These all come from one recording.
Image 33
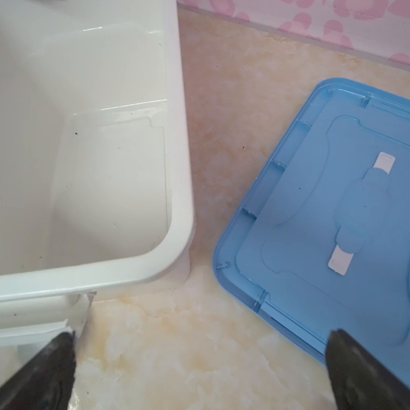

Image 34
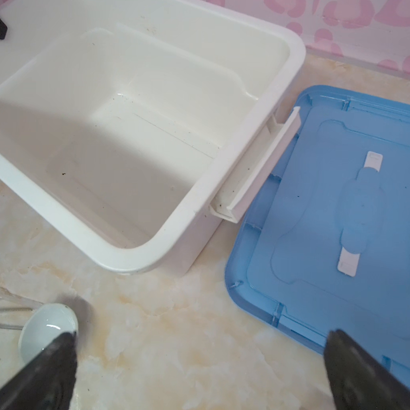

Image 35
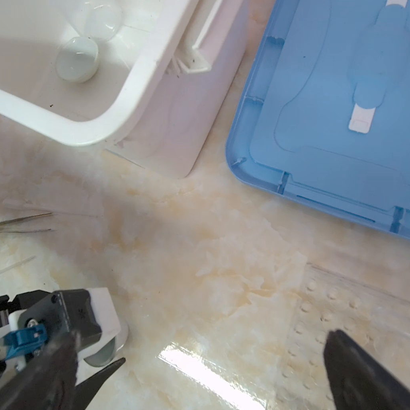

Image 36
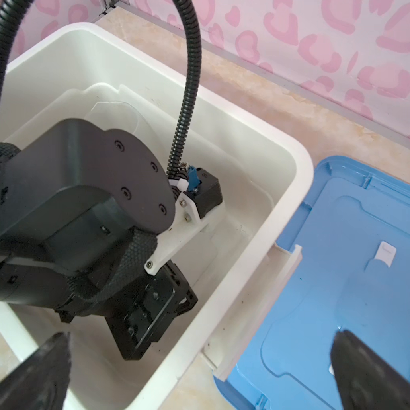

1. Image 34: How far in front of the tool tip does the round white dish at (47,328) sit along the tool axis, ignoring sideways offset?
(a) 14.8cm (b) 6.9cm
a
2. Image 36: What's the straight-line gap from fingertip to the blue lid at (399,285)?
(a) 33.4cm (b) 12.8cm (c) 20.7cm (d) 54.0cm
a
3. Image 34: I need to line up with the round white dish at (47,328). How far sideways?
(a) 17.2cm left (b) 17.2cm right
a
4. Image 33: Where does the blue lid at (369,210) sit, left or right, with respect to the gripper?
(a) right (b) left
a
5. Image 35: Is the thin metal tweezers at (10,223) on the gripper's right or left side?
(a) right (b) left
b
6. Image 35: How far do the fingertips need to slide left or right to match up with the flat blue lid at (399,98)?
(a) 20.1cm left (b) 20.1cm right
b
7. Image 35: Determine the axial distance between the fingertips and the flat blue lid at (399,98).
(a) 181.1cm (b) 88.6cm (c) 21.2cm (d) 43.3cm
c
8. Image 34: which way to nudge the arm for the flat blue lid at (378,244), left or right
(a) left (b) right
b
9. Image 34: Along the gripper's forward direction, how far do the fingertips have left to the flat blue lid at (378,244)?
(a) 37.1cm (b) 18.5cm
b
